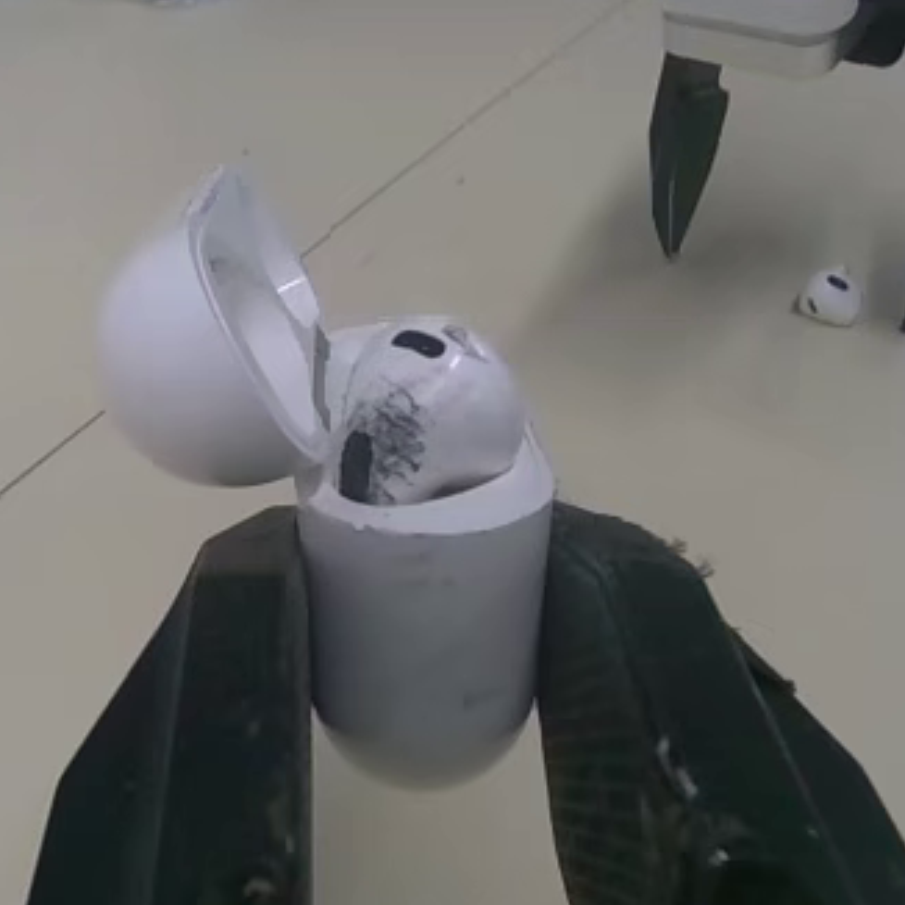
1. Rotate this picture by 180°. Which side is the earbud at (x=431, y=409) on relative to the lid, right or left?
Left
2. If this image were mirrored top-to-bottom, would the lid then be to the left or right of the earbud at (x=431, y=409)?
Left
